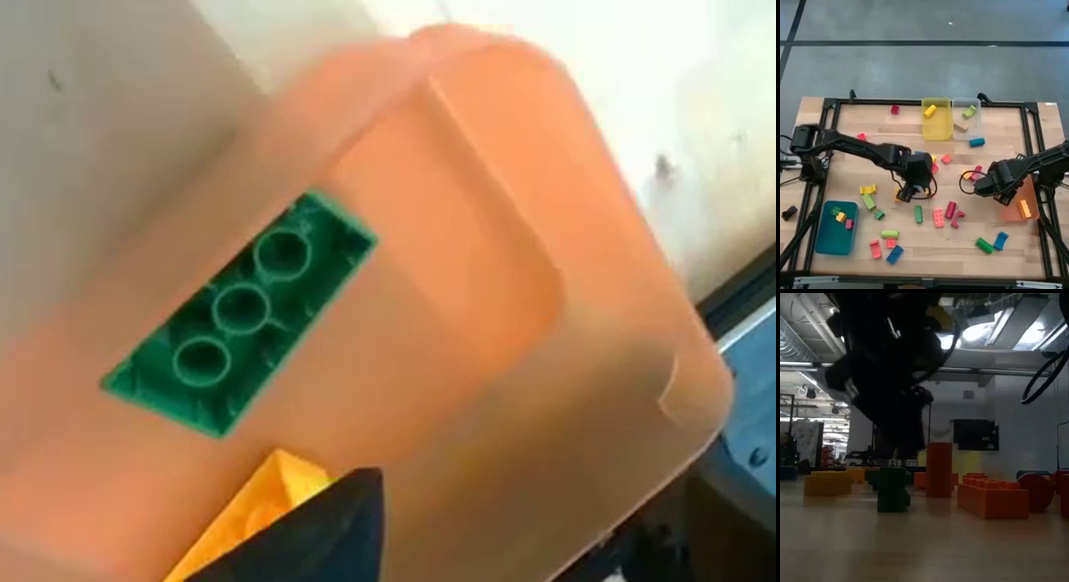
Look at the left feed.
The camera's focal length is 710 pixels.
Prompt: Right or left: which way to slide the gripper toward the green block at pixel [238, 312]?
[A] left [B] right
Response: A

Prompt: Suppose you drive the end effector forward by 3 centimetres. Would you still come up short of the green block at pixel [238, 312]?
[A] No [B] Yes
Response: B

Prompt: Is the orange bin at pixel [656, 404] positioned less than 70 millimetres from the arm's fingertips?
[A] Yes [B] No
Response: B

